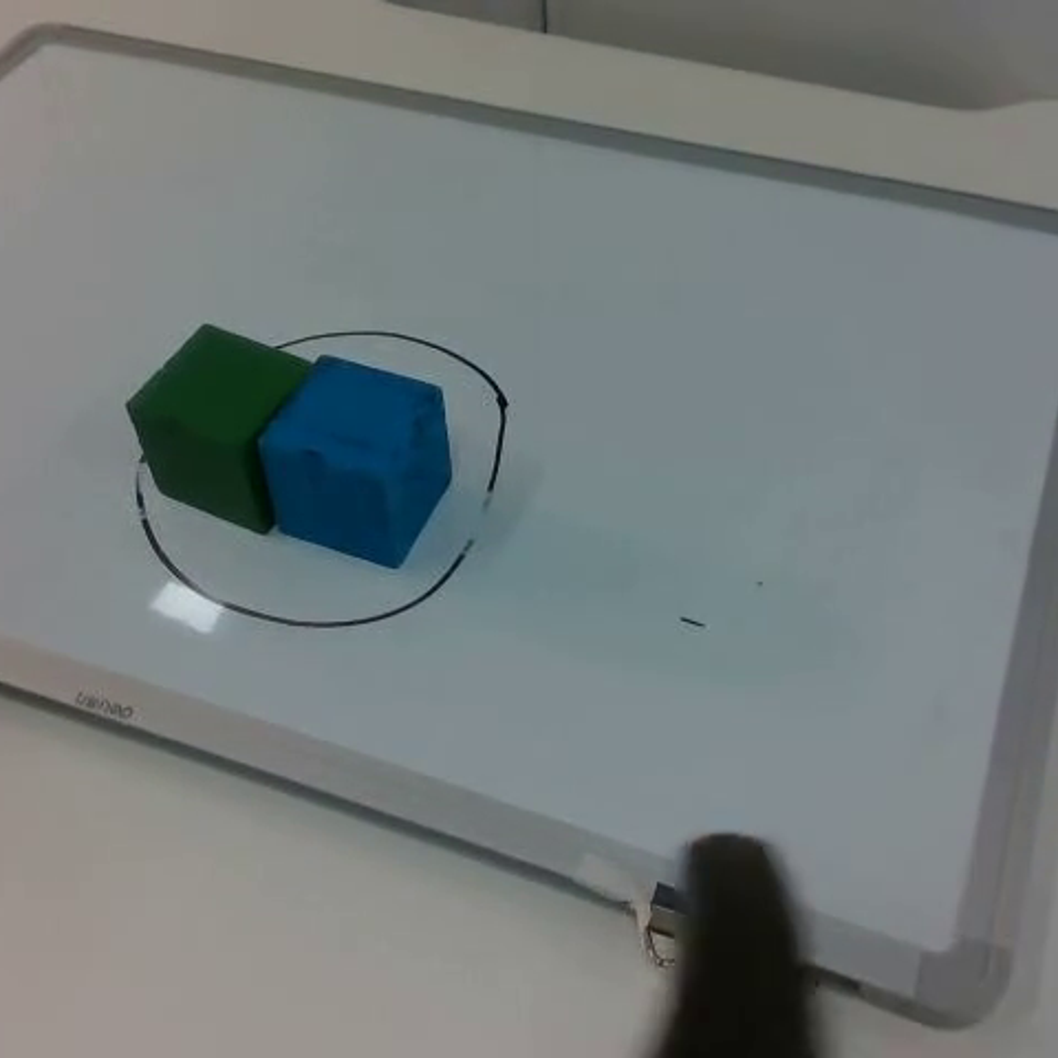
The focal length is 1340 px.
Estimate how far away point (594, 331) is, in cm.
56.4
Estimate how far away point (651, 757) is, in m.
0.428
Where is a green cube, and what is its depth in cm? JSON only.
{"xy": [201, 413], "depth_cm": 46.9}
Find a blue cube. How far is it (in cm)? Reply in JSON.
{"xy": [353, 452], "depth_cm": 45.2}
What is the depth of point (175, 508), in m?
0.509
